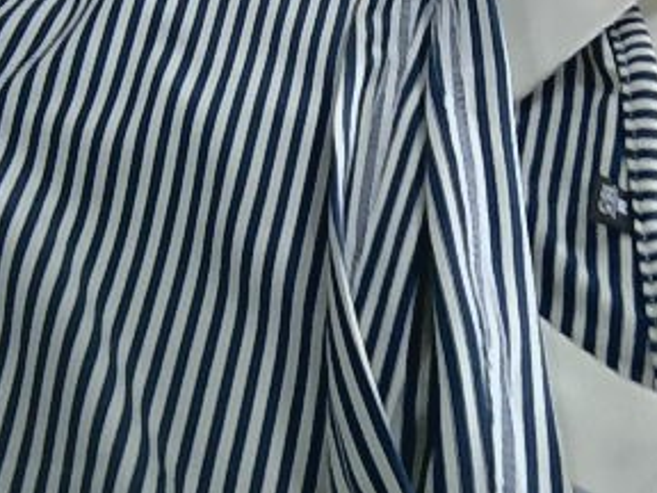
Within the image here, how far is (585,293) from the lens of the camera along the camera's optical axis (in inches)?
11.07

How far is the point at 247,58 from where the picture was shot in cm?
31.9

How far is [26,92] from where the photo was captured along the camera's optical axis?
29.8cm

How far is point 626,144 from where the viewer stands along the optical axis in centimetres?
30.6

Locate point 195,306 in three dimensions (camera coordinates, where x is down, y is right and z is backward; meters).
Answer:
(0.016, -0.035, -0.273)

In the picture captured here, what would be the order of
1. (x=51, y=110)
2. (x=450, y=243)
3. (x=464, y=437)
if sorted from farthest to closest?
(x=51, y=110) > (x=450, y=243) > (x=464, y=437)

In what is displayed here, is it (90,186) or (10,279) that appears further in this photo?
(90,186)

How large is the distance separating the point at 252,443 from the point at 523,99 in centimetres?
13.6

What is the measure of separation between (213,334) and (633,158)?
0.131 meters

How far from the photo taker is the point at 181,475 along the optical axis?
247 millimetres

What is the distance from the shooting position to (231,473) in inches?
9.78

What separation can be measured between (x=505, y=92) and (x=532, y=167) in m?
0.024

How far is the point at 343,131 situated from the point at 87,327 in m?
0.089

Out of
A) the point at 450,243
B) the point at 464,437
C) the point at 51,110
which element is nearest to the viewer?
the point at 464,437

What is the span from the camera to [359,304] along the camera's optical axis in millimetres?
271

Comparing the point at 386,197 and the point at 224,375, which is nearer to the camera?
the point at 224,375

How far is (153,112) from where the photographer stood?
11.71 inches

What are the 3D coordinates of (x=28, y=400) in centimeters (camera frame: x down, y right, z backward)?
(3.7, -7.2, -25.2)

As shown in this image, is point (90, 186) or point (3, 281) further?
point (90, 186)

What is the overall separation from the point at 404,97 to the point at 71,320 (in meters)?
0.116

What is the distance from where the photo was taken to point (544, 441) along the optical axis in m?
0.253

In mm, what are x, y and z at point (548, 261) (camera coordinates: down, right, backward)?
(4, 60, -288)
